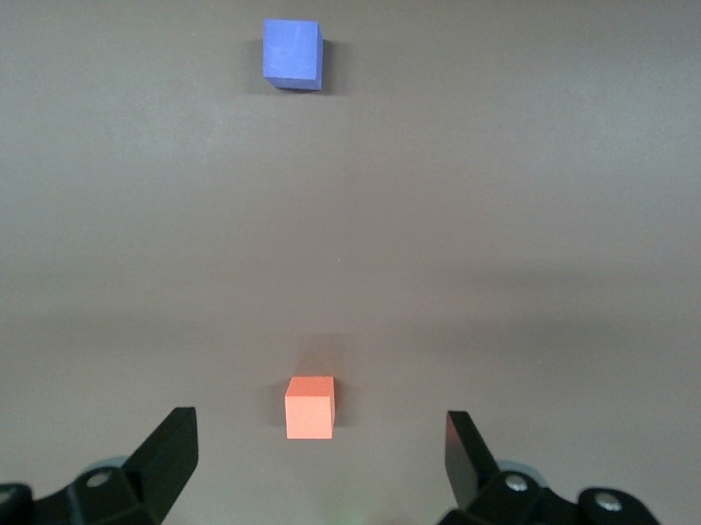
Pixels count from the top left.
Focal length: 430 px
Input: Give the pixel coordinates of the purple block. It may not be in the frame, in which case answer not visible.
Output: 292,54
Input: How far away along the pointing direction is the orange block from the gripper fingertips? It may not be in the frame, in which case answer not visible.
Output: Approximately 38 centimetres.
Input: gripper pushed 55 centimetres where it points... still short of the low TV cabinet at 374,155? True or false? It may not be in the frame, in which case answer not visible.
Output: not visible
